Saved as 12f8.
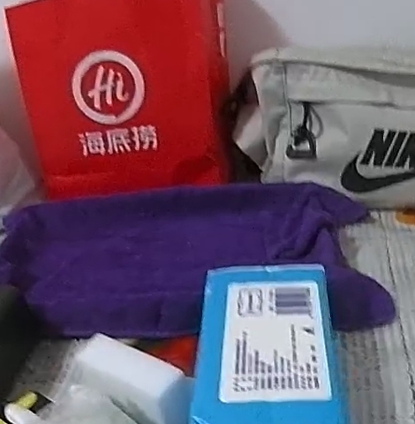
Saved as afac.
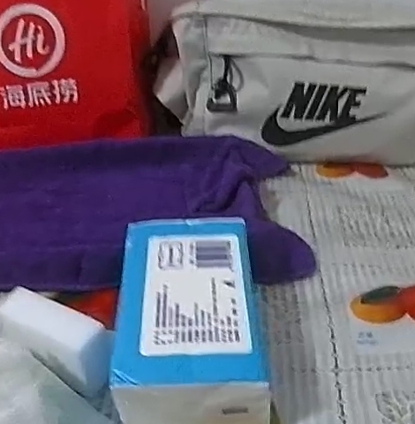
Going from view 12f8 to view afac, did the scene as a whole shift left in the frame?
yes
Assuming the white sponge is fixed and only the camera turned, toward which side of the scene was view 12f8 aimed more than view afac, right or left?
left
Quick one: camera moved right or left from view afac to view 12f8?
left
